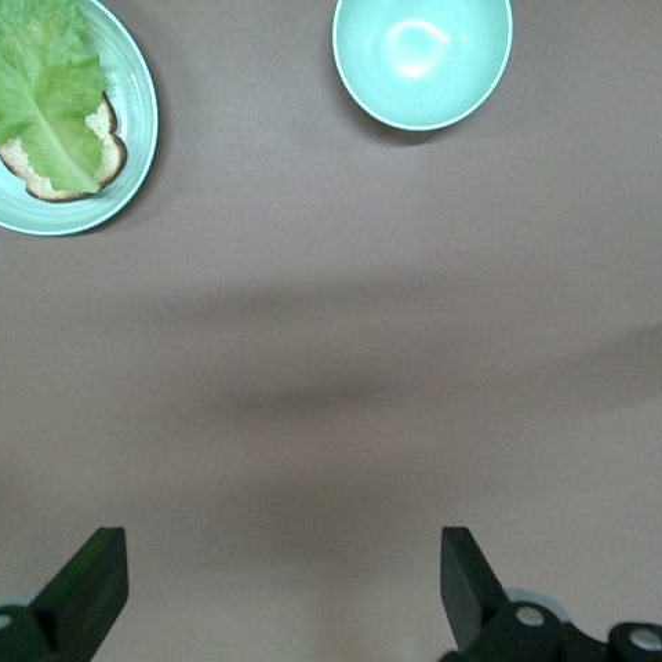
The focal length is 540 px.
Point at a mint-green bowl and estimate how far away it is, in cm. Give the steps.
Position in the image: (419, 62)
Edge pixels: (337, 65), (505, 65)
Apparent size = 505 − 337 = 168 px
Actual size ≈ 12.9 cm
Depth = focal length × actual size ÷ apparent size = 540 × 12.9 ÷ 168 = 41.5 cm
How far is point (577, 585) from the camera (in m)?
0.598
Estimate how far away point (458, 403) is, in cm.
53.4
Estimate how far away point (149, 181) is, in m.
0.469
